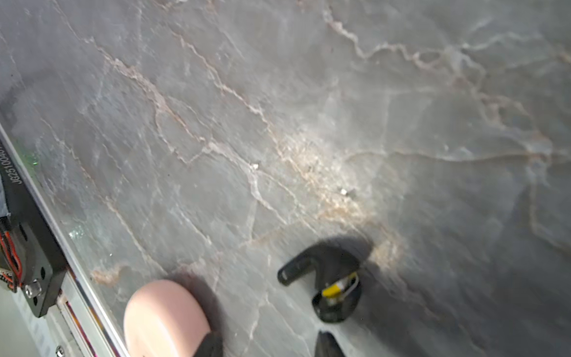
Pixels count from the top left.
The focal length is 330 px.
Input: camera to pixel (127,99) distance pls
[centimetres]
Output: 15.2cm.
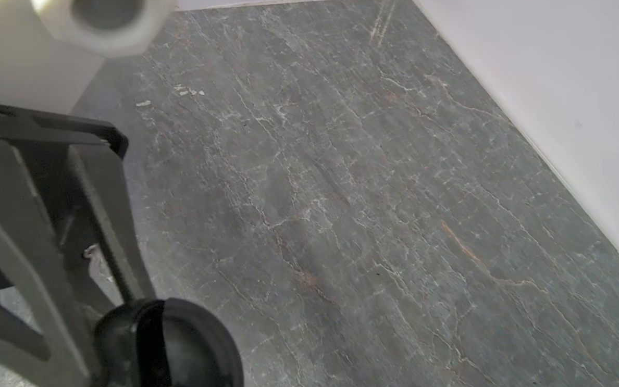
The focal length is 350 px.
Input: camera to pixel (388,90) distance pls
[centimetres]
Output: 50.2cm.
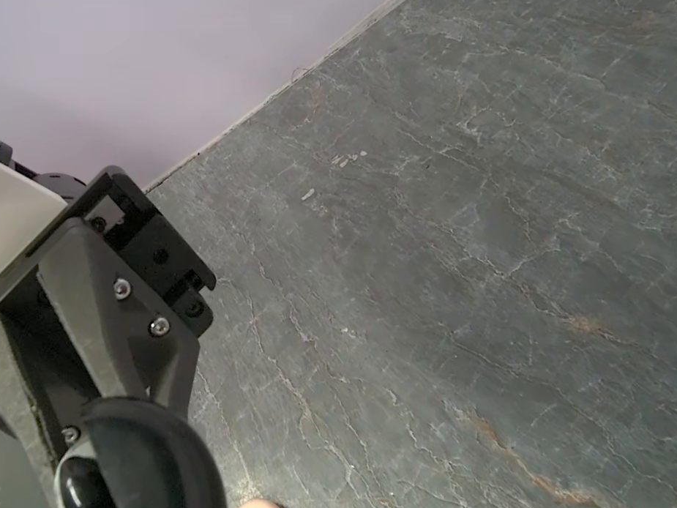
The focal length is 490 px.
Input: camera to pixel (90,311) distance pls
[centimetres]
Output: 13.1cm.
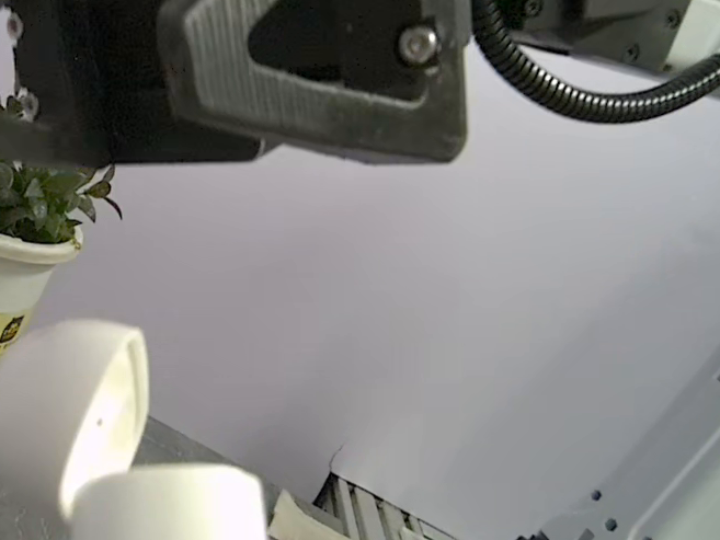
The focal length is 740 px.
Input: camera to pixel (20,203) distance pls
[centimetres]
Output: 43.5cm.
